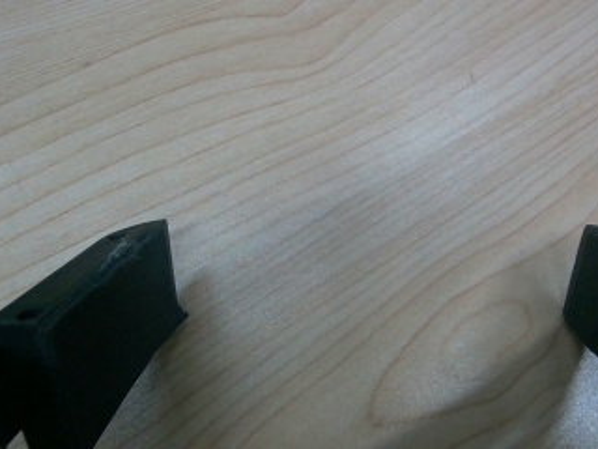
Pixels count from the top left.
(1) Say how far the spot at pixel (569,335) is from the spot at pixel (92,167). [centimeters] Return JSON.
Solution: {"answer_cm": 13.0}
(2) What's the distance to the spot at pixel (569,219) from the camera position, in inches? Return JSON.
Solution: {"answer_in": 3.9}
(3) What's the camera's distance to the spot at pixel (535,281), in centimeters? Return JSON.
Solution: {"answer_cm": 9.4}
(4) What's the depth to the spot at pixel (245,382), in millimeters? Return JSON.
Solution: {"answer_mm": 90}
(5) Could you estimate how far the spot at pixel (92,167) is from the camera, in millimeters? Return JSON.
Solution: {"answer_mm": 118}
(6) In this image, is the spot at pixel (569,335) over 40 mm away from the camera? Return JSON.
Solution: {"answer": true}
